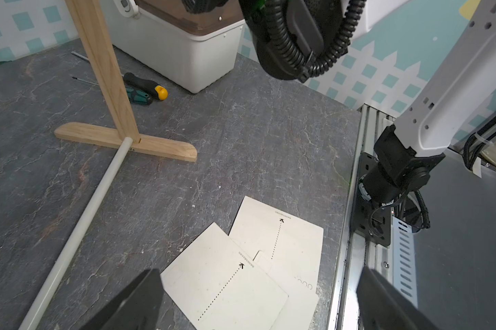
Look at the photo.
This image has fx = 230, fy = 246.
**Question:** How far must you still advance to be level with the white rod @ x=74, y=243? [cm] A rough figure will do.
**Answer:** 13

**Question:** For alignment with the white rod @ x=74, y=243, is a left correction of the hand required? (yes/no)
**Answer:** yes

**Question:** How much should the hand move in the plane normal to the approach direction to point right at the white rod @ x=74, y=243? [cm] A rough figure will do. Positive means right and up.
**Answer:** -22, -12

